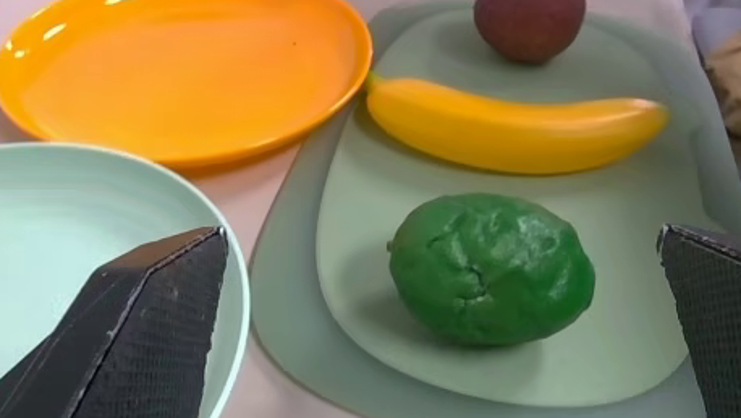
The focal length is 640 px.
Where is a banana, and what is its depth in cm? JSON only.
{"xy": [457, 125], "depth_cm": 29.5}
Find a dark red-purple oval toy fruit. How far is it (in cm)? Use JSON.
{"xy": [528, 10], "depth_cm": 35.0}
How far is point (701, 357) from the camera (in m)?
0.089
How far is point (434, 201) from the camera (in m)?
0.221
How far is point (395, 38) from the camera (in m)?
0.392
